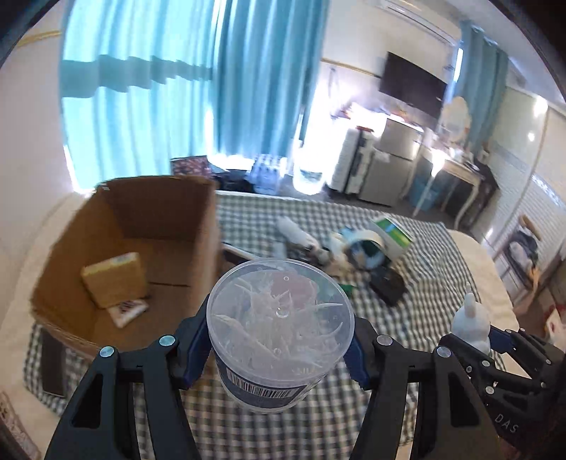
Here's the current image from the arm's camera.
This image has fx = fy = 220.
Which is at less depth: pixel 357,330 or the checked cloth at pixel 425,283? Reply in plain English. Of the checked cloth at pixel 425,283 and pixel 357,330, the one nearer the lens is pixel 357,330.
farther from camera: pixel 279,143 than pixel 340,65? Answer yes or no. Yes
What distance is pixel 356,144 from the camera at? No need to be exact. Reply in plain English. The distance between the lens and pixel 356,144 is 144 cm.
